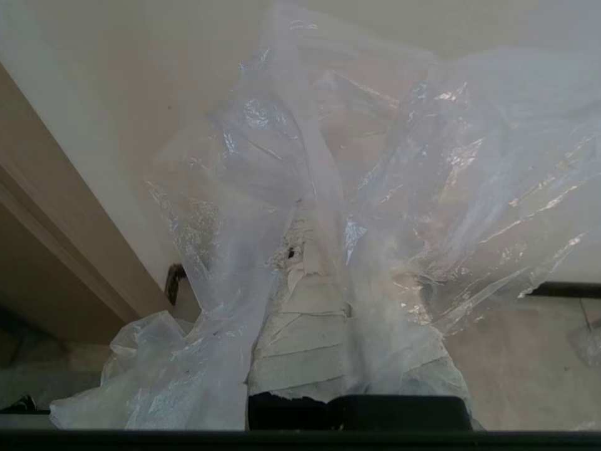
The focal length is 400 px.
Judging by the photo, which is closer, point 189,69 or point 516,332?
point 189,69

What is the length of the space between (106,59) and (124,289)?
0.346 meters

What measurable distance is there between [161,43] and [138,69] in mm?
49

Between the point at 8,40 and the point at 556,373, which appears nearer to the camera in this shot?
the point at 8,40

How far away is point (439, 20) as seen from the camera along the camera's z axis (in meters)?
0.373

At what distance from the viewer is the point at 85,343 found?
0.765 metres

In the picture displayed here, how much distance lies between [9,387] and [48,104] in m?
0.569

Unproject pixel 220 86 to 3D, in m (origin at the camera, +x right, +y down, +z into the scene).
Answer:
(-0.090, -0.157, 0.456)

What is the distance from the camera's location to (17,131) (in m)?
0.382

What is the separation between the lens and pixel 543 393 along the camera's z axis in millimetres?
720

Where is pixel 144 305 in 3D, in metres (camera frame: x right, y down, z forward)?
(-0.274, 0.142, 0.707)

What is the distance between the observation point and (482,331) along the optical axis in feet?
2.555

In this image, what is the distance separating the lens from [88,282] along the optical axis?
0.531 metres

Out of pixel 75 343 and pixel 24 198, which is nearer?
pixel 24 198

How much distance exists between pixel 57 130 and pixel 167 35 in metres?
0.169

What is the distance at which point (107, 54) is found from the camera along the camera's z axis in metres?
0.427

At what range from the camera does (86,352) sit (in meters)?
0.756

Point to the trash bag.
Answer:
(448, 156)
